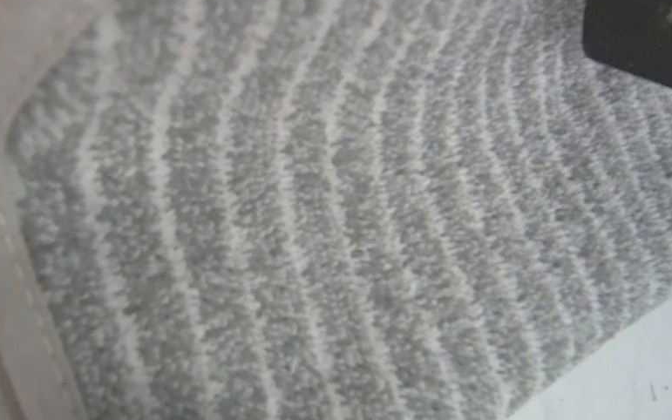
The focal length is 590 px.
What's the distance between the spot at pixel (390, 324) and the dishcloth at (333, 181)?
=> As the crow flies, the spot at pixel (390, 324) to the dishcloth at (333, 181) is 3 centimetres.
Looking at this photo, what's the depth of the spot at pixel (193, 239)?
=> The camera sees the spot at pixel (193, 239) at a depth of 9 centimetres.
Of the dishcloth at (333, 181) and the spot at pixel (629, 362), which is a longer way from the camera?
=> Of the dishcloth at (333, 181) and the spot at pixel (629, 362), the one farther from the camera is the spot at pixel (629, 362).
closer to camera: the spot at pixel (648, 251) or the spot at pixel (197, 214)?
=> Of the spot at pixel (197, 214) and the spot at pixel (648, 251), the one nearer the lens is the spot at pixel (197, 214).
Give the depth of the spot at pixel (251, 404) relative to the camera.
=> The camera's distance to the spot at pixel (251, 404) comes out to 10 centimetres.
